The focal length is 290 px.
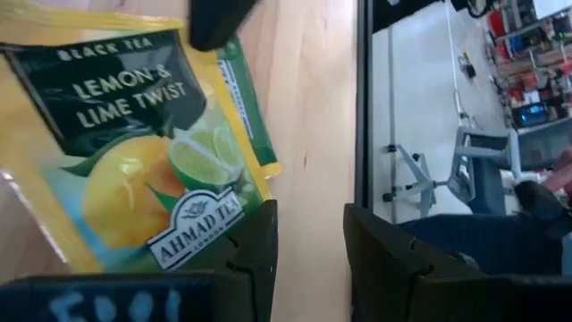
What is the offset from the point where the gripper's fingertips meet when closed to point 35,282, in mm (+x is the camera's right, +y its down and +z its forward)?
(-41, -5, -74)

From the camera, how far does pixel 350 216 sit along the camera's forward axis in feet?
0.320

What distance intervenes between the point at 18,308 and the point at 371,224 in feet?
0.255

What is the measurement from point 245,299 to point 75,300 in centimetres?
2.9

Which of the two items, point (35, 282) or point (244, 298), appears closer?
point (35, 282)

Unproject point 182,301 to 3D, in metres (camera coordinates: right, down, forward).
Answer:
(-0.013, 0.017, 0.036)

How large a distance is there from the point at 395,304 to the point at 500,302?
0.107 ft

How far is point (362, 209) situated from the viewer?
98 millimetres

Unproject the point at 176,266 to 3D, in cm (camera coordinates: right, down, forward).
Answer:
(-2.8, 2.6, 7.2)

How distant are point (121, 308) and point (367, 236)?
0.064 metres

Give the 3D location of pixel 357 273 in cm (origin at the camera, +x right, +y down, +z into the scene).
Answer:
(2.2, 3.5, 9.1)

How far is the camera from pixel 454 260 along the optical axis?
0.065m

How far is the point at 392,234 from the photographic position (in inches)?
3.09

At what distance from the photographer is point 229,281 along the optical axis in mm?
45

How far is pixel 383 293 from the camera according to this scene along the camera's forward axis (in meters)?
0.074

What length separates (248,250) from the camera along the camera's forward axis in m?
0.068

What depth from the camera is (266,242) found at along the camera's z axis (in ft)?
0.253

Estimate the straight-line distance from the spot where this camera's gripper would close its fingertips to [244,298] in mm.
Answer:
58

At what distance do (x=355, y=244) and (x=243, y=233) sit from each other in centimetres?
3.8

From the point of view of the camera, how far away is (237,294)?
5.0 centimetres
